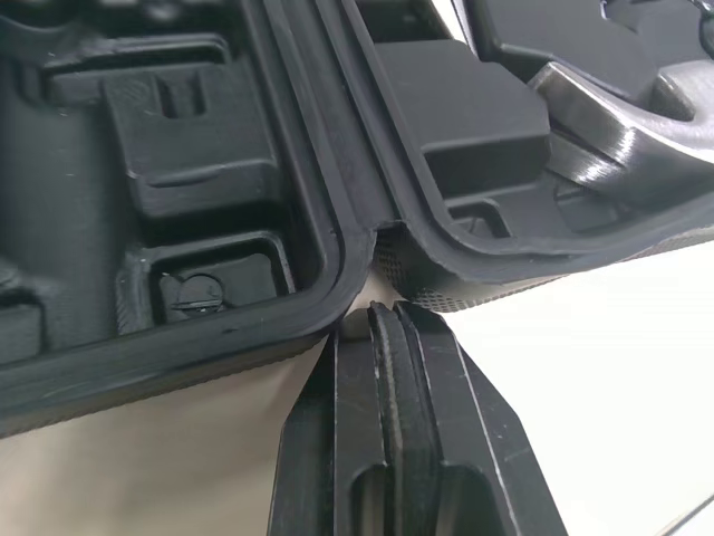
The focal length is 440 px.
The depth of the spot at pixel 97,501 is 8 cm.
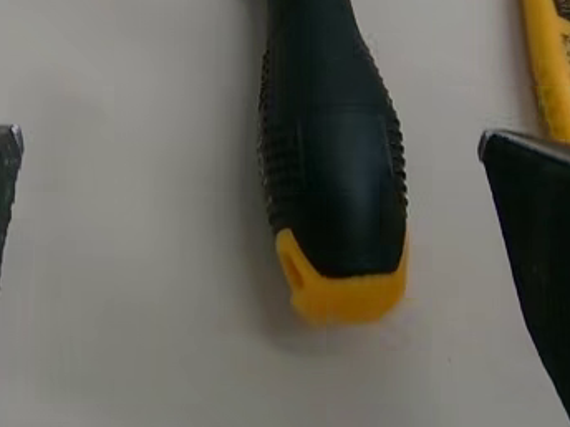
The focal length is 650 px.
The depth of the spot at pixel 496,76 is 15 cm.
